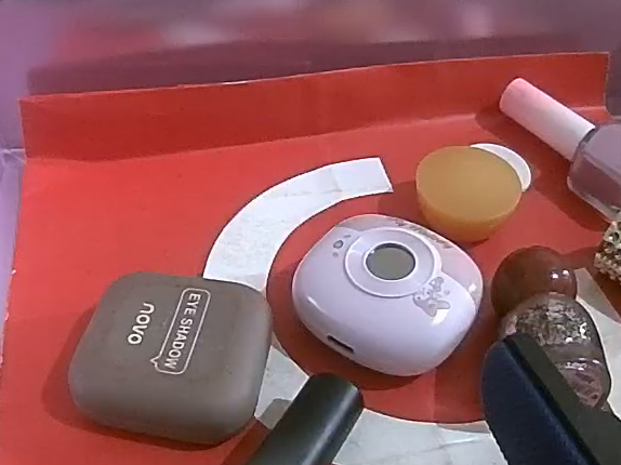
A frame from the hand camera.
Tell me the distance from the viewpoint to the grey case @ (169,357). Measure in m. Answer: It's about 0.161 metres away.
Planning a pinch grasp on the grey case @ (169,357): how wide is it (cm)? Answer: roughly 4.7 centimetres
